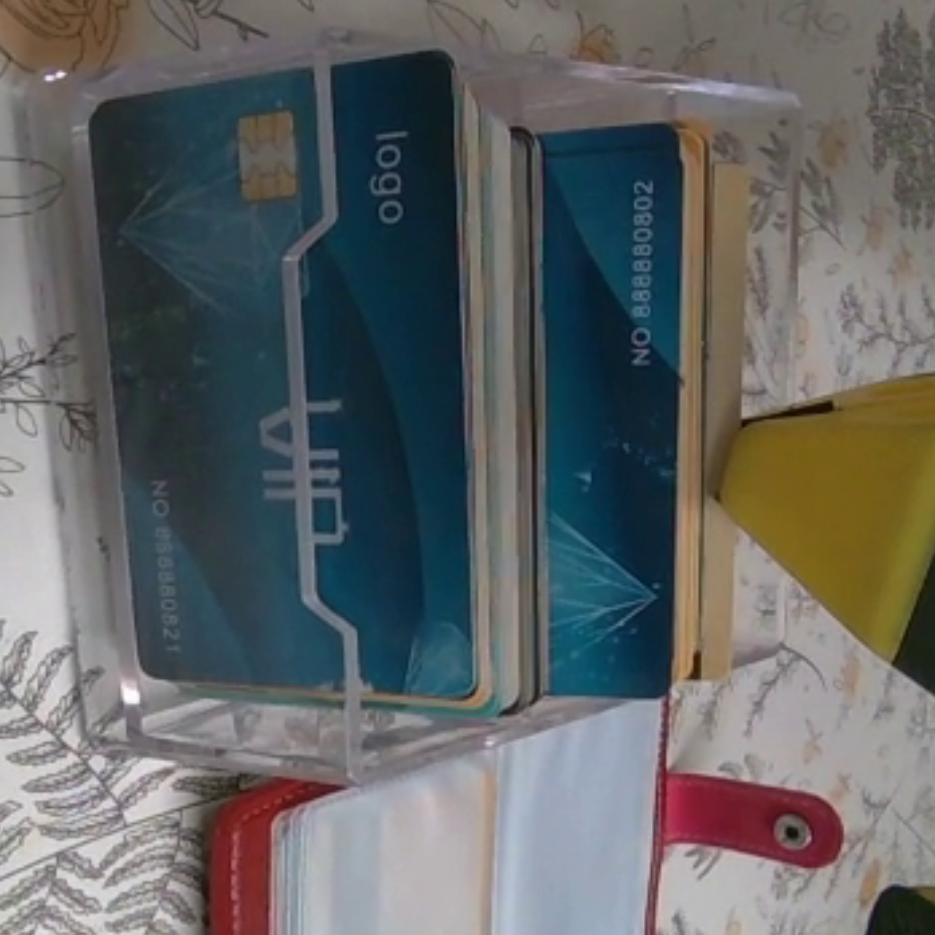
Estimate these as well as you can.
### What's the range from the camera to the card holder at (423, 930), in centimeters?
22.2 cm

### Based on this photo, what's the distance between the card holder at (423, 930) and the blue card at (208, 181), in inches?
6.2 in

